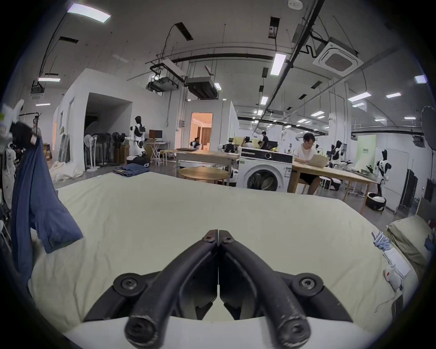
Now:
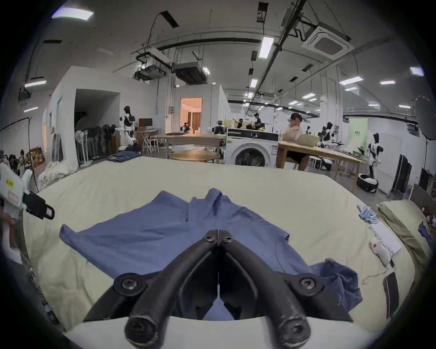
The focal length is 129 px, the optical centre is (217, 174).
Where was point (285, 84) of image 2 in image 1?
[294, 101]
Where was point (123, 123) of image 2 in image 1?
[133, 133]
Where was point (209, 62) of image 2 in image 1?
[220, 77]
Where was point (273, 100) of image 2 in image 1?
[281, 118]
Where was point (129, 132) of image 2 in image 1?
[138, 142]
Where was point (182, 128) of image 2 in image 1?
[192, 143]
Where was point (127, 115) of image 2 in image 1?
[138, 125]
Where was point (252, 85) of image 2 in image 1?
[262, 102]
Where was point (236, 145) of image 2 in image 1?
[249, 166]
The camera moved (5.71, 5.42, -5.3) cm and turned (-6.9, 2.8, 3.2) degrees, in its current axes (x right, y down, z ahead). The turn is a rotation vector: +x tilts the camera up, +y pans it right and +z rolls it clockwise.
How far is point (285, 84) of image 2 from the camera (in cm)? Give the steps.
Match in image 1: (294, 101)
Lens distortion: too large to triangulate
Estimated depth ≈ 687.0 cm
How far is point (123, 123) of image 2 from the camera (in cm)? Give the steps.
Match in image 1: (133, 133)
Lens distortion: too large to triangulate
Estimated depth ≈ 281.3 cm
